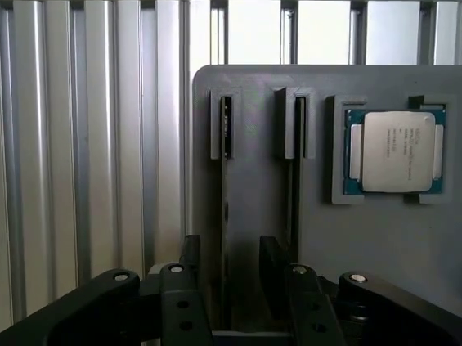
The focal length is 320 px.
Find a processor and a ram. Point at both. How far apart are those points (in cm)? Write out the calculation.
Processor: at (398, 151), depth ≈ 16.6 cm
Ram: at (226, 129), depth ≈ 16.3 cm
Offset in the image plane ≈ 9.0 cm
Depth offset = 16.6 − 16.3 = 0.3 cm
Total distance = √(offset in the image plane² + depth offset²) = √(9.0² + 0.3²) = 9.0 cm
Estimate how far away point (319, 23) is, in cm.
18.2
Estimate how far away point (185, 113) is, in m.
0.186
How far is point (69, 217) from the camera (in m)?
0.190
